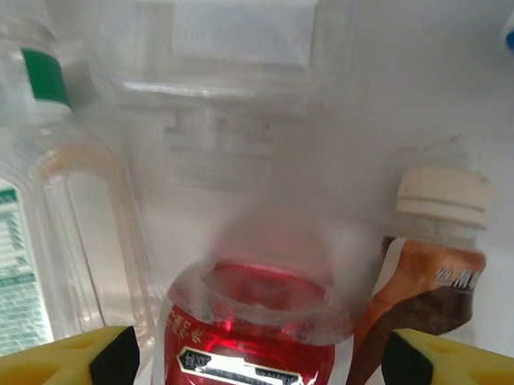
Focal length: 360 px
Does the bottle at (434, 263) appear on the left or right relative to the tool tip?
right
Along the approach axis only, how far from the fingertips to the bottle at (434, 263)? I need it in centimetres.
3.6 cm
